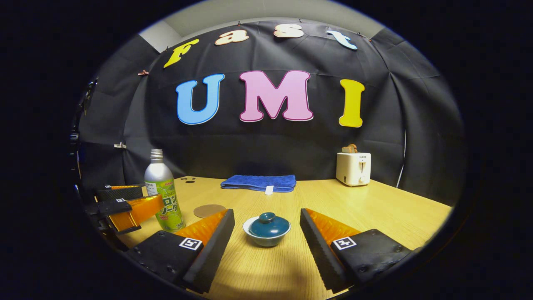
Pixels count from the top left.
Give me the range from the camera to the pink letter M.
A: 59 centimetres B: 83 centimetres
A: 59 centimetres
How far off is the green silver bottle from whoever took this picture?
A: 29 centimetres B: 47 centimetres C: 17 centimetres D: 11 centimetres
C: 17 centimetres
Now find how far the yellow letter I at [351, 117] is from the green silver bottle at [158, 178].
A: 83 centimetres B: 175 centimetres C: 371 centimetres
A: 83 centimetres
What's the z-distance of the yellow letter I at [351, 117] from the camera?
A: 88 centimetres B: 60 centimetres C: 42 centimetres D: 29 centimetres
B: 60 centimetres
